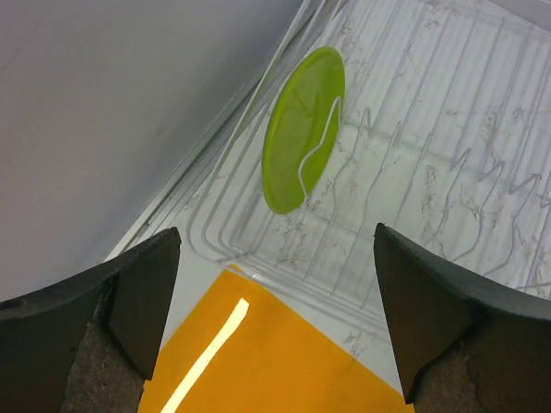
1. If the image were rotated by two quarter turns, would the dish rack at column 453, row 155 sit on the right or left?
Left.
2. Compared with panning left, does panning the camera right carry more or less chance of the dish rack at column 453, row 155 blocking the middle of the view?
More.
